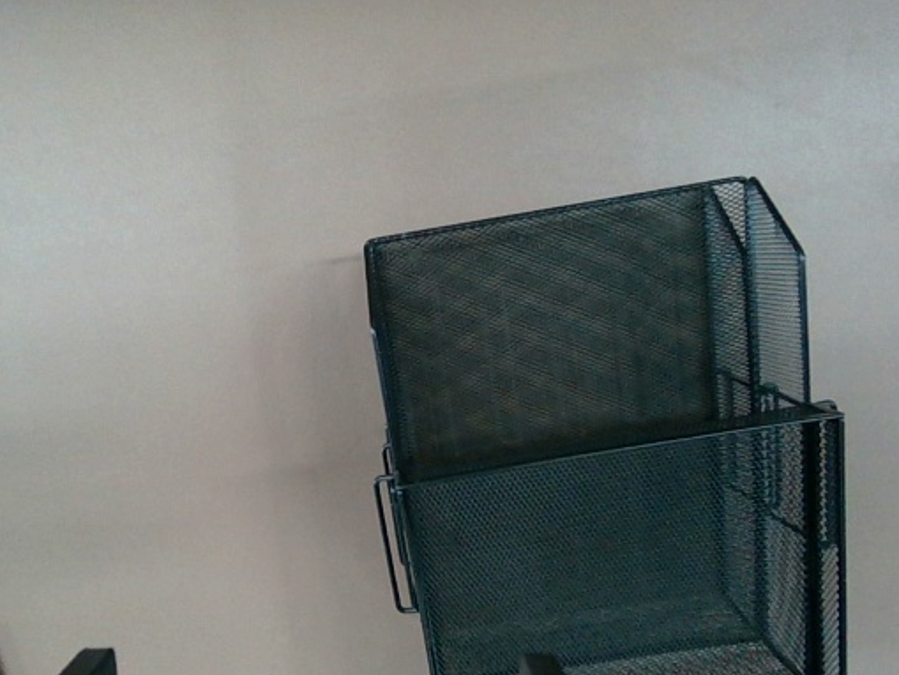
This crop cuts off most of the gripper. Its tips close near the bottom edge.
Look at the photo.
Where's the basket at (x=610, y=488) relative to the claw, left or right? right
Along the gripper's forward direction, how far do the fingertips have left to the basket? 367 mm
